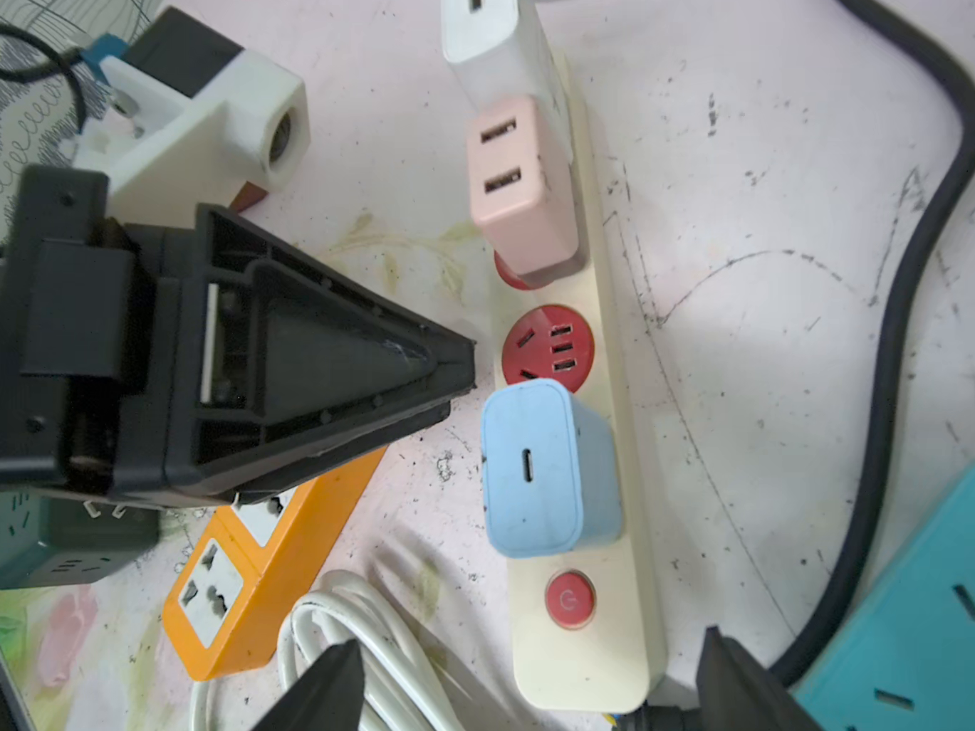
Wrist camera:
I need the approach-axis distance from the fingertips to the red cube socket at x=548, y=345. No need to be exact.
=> 11 cm
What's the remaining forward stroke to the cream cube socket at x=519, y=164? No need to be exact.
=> 10 cm
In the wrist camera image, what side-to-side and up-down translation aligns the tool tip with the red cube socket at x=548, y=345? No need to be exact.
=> right 1 cm / up 2 cm
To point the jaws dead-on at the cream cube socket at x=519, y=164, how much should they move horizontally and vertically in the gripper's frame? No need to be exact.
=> left 0 cm / up 8 cm
